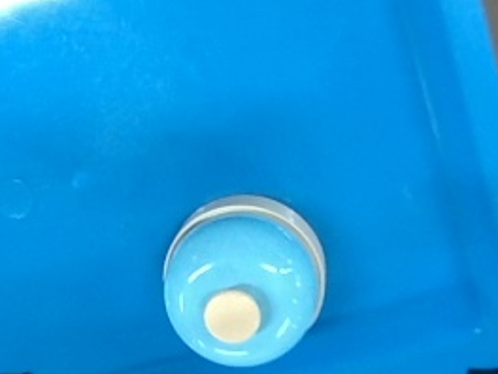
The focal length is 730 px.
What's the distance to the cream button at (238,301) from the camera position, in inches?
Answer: 10.1 inches
